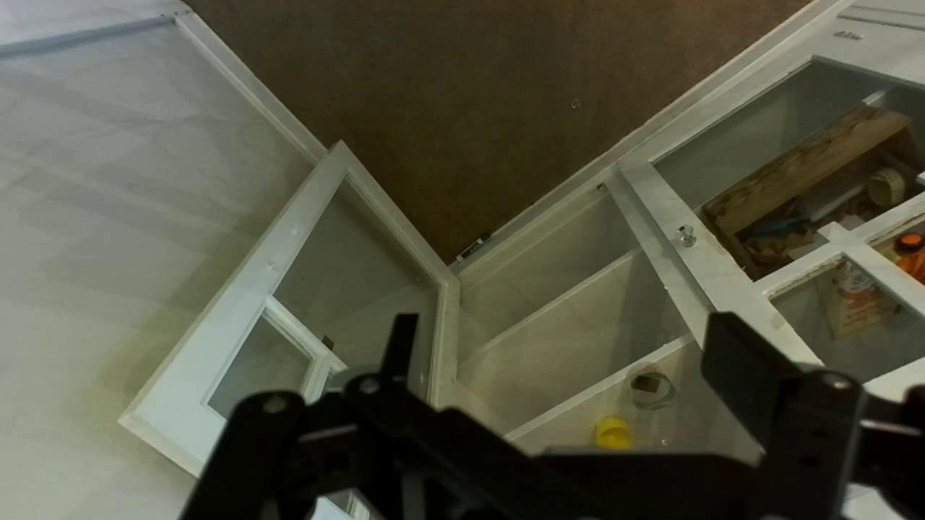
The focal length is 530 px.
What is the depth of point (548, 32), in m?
1.180
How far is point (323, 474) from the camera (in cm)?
11.4
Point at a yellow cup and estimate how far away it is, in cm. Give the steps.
Pixel: (612, 432)
Opposite edges: (595, 431), (631, 434)
Apparent size = sqrt((631 - 595)^2 + (434 - 431)^2) = 36 px
Physical size: about 5.8 cm
Distance = focal length * physical size / apparent size = 530 * 5.8 / 36 = 85.4 cm
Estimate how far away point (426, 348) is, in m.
1.139
